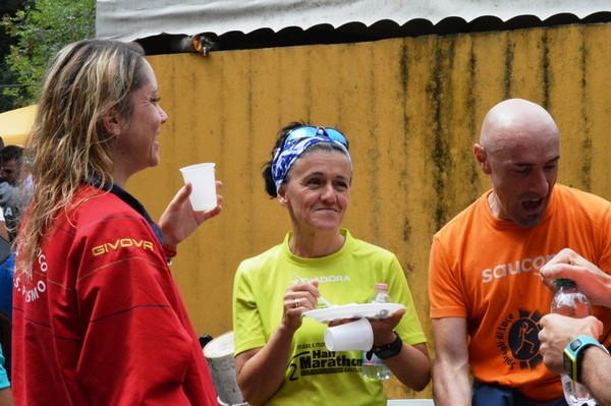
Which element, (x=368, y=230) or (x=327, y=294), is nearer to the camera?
(x=327, y=294)

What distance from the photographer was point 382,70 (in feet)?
50.5

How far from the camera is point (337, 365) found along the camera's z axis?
8.06m

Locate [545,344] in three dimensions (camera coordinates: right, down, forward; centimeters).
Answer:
(93, 55, 722)

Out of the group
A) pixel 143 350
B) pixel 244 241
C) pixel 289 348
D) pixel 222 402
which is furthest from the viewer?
pixel 244 241

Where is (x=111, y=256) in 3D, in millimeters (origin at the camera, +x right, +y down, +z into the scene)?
(-556, 155, 5340)

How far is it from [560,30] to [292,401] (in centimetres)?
701

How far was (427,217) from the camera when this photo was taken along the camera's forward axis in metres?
15.0

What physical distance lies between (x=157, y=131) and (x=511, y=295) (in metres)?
2.74

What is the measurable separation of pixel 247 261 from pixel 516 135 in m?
1.44

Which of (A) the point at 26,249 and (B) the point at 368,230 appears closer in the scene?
(A) the point at 26,249

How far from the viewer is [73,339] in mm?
5484

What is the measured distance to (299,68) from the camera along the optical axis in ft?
52.4

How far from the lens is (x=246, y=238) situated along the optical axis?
16359 mm

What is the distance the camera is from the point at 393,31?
16516 mm

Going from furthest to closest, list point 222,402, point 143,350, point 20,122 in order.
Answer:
point 20,122
point 222,402
point 143,350

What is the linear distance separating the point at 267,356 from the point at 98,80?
7.60ft

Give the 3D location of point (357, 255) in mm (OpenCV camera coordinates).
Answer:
(240, 242, 8531)

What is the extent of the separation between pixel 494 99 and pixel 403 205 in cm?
119

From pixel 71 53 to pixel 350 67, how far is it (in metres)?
9.77

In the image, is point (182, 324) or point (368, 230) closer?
point (182, 324)

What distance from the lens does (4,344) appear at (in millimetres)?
9320

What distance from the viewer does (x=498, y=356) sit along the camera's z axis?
333 inches
